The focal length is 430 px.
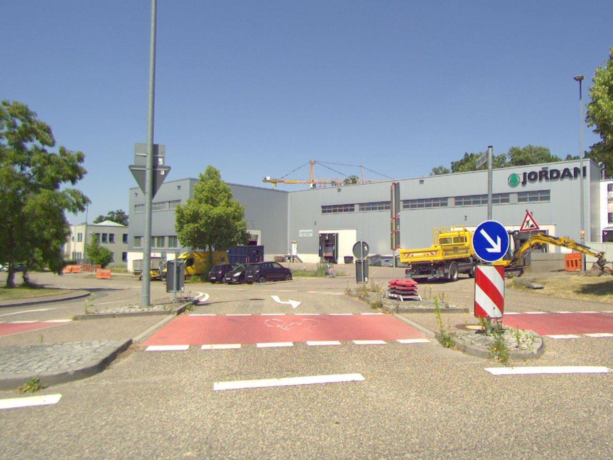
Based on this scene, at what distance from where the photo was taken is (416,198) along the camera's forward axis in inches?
2192

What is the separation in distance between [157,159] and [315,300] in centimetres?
486

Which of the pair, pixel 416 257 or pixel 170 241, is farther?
pixel 170 241

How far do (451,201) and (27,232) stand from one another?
4301cm

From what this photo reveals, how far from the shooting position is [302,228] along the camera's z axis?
231ft

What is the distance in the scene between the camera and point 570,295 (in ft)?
43.4

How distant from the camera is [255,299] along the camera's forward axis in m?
11.0

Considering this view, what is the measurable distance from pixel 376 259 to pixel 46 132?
41.1 meters

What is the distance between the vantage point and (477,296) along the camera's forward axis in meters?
6.23

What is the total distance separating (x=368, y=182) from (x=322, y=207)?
18.9 m

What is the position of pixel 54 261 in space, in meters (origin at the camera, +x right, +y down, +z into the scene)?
(-13.29, 1.60, 24.17)

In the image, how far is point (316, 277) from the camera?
98.9ft

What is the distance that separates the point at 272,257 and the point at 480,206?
111 ft

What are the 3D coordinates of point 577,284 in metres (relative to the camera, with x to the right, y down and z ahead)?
(9.78, 1.90, 14.93)

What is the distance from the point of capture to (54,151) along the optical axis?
23.5 metres

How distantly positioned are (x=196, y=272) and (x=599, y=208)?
42.2 metres

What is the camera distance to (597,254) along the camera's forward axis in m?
19.0

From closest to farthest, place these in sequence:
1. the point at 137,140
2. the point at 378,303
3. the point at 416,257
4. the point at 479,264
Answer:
the point at 479,264 → the point at 137,140 → the point at 378,303 → the point at 416,257

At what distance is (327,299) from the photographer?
11081 millimetres

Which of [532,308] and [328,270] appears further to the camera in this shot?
[328,270]

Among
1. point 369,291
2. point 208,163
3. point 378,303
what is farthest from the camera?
point 208,163

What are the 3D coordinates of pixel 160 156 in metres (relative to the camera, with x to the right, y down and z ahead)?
(-3.05, -1.49, 9.38)

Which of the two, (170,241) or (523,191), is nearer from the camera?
(523,191)
